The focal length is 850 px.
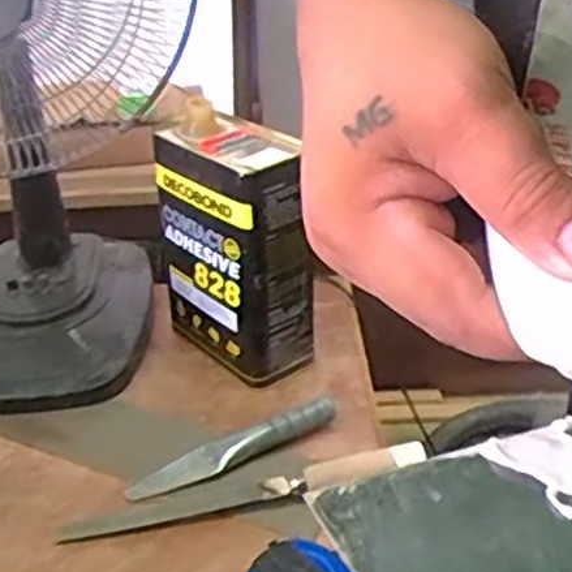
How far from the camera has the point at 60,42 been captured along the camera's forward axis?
79.1cm

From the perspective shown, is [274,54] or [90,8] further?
[274,54]

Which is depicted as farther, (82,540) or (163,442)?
(163,442)

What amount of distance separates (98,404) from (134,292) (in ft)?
0.620

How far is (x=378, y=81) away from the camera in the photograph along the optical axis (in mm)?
242

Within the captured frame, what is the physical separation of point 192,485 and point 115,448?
0.096 m

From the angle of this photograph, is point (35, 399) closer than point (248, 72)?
Yes

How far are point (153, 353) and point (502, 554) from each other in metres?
0.750

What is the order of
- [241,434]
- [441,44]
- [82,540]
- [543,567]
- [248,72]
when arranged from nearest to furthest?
1. [543,567]
2. [441,44]
3. [82,540]
4. [241,434]
5. [248,72]

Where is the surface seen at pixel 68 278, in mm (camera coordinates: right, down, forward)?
(-249, -9, 960)

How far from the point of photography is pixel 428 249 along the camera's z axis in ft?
0.798

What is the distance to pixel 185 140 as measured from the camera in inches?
32.43

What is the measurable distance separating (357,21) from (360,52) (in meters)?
0.012

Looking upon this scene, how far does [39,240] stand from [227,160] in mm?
296

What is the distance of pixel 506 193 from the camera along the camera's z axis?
0.234 meters

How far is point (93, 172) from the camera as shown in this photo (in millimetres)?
1165

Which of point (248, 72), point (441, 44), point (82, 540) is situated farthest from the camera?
point (248, 72)

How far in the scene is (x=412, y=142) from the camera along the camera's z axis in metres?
0.240

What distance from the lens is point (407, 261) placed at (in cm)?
24.4

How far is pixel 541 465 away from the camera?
0.210m

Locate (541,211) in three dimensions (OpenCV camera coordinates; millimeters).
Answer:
(68, -20, 232)

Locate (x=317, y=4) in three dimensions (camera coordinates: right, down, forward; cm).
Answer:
(1.0, -9.2, 27.0)

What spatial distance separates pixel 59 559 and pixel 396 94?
580 mm
